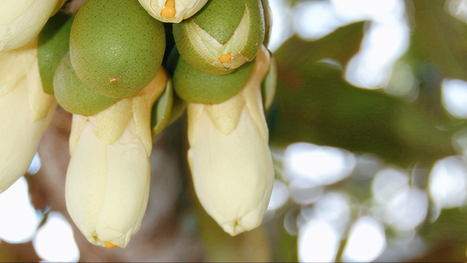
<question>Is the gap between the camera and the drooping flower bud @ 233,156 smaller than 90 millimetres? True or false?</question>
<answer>false</answer>
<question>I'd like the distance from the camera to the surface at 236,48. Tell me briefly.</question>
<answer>192 millimetres or so.</answer>
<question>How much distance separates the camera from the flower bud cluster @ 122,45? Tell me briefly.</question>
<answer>Looks like 186 millimetres.</answer>
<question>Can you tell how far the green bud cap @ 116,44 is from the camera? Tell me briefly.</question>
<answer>186 millimetres or so.</answer>
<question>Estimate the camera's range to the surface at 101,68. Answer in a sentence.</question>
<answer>The depth is 187 millimetres.</answer>
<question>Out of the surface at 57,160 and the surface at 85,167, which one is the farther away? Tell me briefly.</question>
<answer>The surface at 57,160, by depth.</answer>
